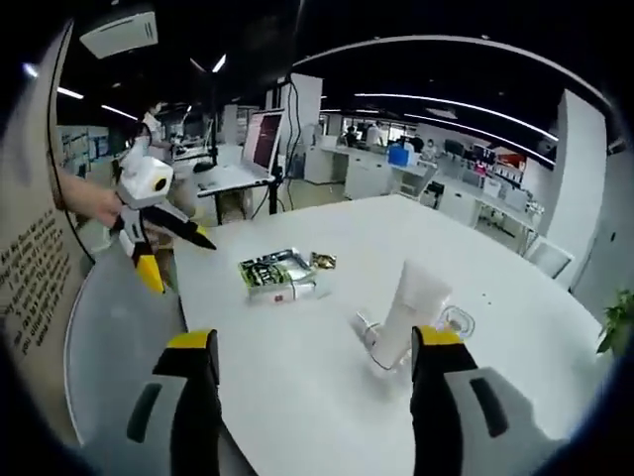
I want to know how far the spot at (369, 284) is from the camera. Reply in plain English.
Answer: The spot at (369, 284) sits about 17.9 inches away.
Calculate the distance from the spot at (475, 268) to the spot at (354, 103). Reply in plain English.
Answer: It comes to 225.4 inches.
What's the distance to the spot at (475, 268) from the camera position? Reply in plain English.
Answer: It's 21.0 inches away.
